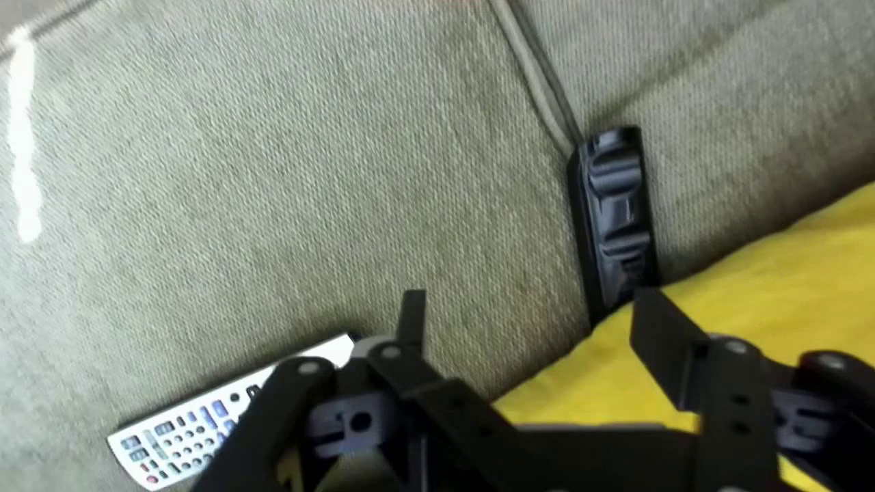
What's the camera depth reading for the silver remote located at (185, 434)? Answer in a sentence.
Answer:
It's 333 mm away.
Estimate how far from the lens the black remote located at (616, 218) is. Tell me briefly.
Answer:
About 291 mm from the camera.
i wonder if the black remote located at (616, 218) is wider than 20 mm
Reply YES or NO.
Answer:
YES.
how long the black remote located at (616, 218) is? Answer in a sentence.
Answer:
It comes to about 103 mm.
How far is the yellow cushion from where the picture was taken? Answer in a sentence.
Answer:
That's 252 mm.
